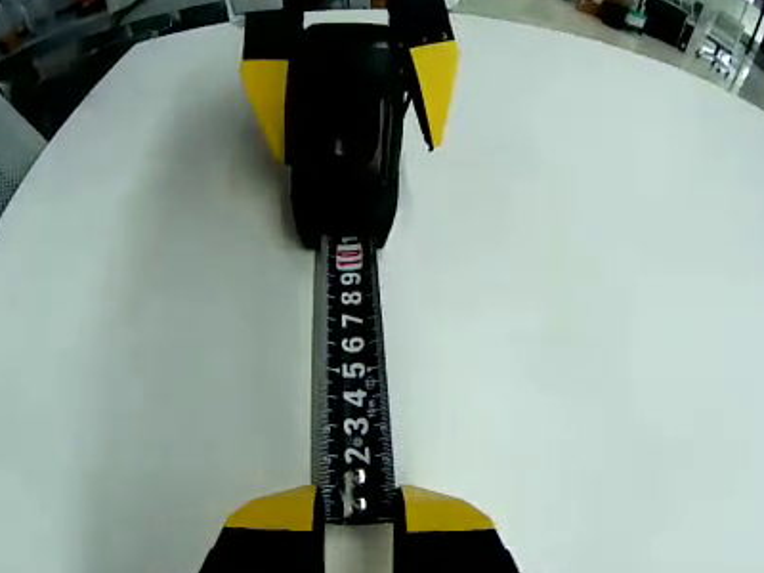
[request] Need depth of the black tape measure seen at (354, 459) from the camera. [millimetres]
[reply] It's about 120 mm away.
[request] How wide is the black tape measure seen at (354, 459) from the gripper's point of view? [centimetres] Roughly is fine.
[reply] Somewhere near 2 cm.
